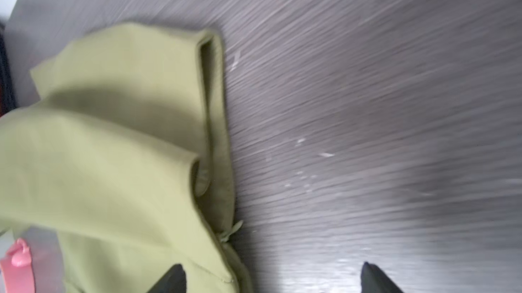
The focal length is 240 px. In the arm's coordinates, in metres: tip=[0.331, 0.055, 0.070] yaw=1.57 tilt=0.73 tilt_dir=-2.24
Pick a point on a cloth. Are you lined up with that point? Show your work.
Cloth: pixel (112, 157)
Going straight down, the gripper lands at: (327, 227)
Offset right in the image: about -0.156 m
Offset up in the image: about 0.034 m
Image right, in the arm's axes = (cos(yaw), sin(yaw)) = (cos(1.57), sin(1.57)) = (0.001, 1.000)
Image up, in the arm's axes = (-sin(yaw), cos(yaw)) = (-1.000, 0.001)
Move = offset right * image right + offset up * image up = -0.156 * (0.001, 1.000) + 0.034 * (-1.000, 0.001) = (-0.034, -0.156) m
New position = tip + move = (0.331, 0.055) + (-0.034, -0.156) = (0.297, -0.101) m
Length of the move = sqrt((-0.034)^2 + (-0.156)^2) = 0.160 m
Lined up (within 0.02 m)? 0.160 >= 0.02, so no
